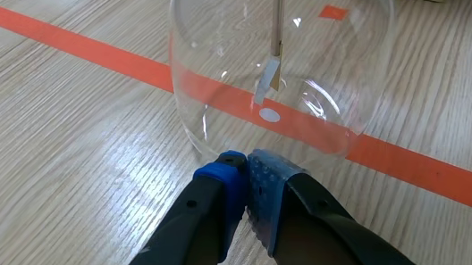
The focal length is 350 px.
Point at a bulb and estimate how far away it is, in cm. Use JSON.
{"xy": [300, 101], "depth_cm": 19.9}
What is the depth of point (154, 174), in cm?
17.7
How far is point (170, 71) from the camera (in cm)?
22.5
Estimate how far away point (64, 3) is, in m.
0.285
